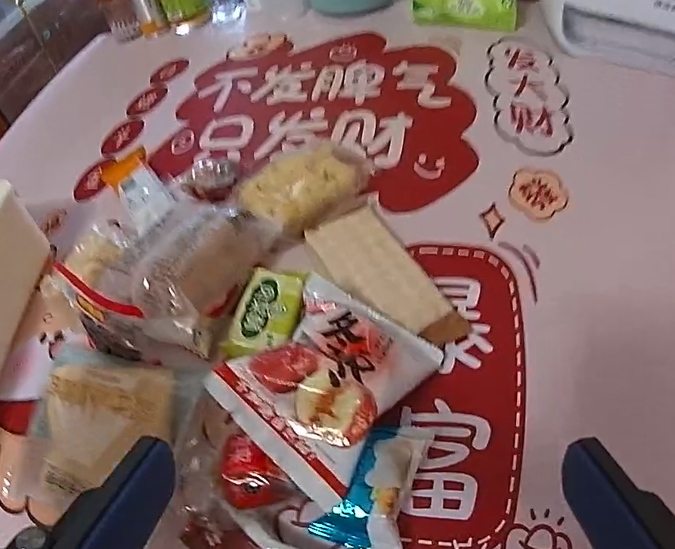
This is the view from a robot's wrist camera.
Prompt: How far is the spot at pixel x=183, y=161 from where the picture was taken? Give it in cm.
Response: 43.0

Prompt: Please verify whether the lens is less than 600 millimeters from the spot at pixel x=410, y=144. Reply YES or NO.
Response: YES

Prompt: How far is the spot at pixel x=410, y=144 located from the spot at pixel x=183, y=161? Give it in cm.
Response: 21.9

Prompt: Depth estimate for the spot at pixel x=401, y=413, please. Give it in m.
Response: 0.266

